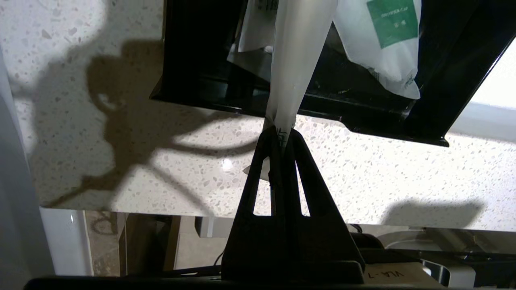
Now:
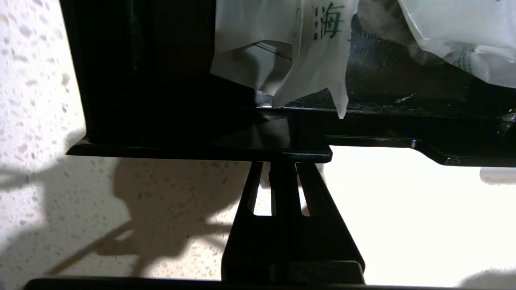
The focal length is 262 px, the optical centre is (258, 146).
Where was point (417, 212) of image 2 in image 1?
[365, 143]
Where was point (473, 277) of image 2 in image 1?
[398, 205]
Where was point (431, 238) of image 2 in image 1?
[373, 167]
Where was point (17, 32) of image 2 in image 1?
out of view
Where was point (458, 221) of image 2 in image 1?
[394, 156]
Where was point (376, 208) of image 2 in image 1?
[336, 134]
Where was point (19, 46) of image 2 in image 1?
out of view
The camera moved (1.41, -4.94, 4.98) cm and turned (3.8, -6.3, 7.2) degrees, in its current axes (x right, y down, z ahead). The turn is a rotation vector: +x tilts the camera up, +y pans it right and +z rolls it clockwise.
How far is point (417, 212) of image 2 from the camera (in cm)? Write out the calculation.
In image 1: (365, 143)
Lens distortion: small
With the camera's turn undone = (365, 143) rotated by (-3.8, 6.3, -7.2) degrees = (400, 145)
Shift in y = 145 - 212 = -67 px
Pixels from centre = 145 - 146 = -1 px
Depth = (focal length * move down - pixels from centre * move ahead) / shift = (262 * (-4.94) - (-1) * 4.98) / (-67) = (-1294.28 - (-4.98)) / (-67) = -1289.3 / (-67) = 19.2 cm
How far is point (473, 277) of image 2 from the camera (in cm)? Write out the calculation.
In image 1: (398, 205)
Lens distortion: small
With the camera's turn undone = (398, 205) rotated by (-3.8, 6.3, -7.2) degrees = (448, 207)
Shift in y = 207 - 277 = -70 px
Pixels from centre = 207 - 146 = 61 px
Depth = (focal length * move down - pixels from centre * move ahead) / shift = (262 * (-4.94) - 61 * 4.98) / (-70) = (-1294.28 - 303.78) / (-70) = -1598.06 / (-70) = 22.8 cm
